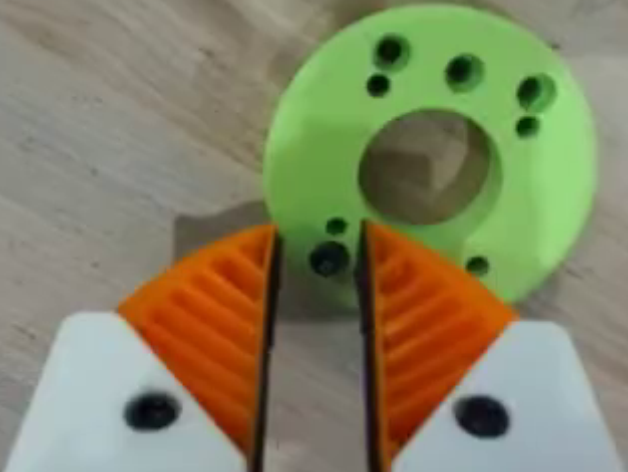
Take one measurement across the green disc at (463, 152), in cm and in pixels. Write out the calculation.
True size ≈ 8.7 cm
Endpoints: (264, 160), (597, 147)
Size in the image = sqrt((597 - 264)^2 + (160 - 147)^2) = 333 px
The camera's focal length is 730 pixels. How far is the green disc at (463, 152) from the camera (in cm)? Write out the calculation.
Depth = focal length * true size / size in the image = 730 * 8.7 / 333 = 19.1 cm
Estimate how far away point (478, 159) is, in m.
0.212
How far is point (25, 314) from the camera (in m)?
0.234
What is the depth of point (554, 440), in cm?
13.3
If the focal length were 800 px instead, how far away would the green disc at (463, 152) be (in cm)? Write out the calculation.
Depth = focal length * true size / size in the image = 800 * 8.7 / 333 = 20.9 cm
